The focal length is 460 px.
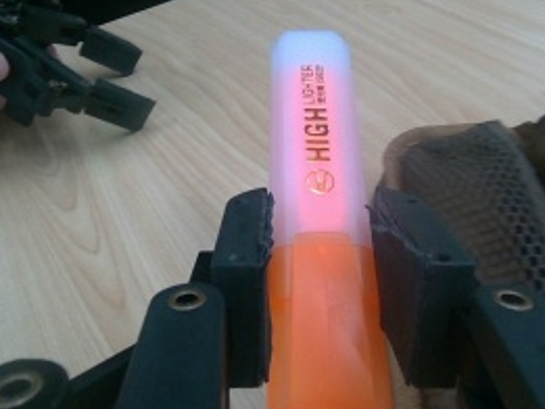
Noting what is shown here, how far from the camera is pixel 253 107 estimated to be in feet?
1.030

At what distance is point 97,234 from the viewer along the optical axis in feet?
0.808

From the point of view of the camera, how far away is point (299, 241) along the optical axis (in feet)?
0.291

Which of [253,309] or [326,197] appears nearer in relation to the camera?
[253,309]

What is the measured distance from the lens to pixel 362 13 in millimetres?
395

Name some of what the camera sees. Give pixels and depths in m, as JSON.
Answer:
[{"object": "orange highlighter", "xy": [316, 138], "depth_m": 0.105}]

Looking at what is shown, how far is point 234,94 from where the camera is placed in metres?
0.326

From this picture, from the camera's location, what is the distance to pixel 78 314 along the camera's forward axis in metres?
0.214

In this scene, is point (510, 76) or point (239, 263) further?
point (510, 76)

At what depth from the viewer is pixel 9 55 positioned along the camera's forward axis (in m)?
0.244

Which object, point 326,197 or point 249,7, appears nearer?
point 326,197

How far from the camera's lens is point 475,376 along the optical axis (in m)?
0.068

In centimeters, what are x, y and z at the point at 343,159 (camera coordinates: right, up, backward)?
(1.6, 1.0, -10.1)

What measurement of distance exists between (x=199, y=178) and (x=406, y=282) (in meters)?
0.207

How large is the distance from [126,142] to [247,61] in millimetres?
120

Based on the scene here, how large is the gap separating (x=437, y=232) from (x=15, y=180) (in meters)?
0.281

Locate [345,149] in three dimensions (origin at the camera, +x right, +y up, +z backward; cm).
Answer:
(1.7, 1.3, -10.4)

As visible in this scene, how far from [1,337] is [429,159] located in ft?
0.679
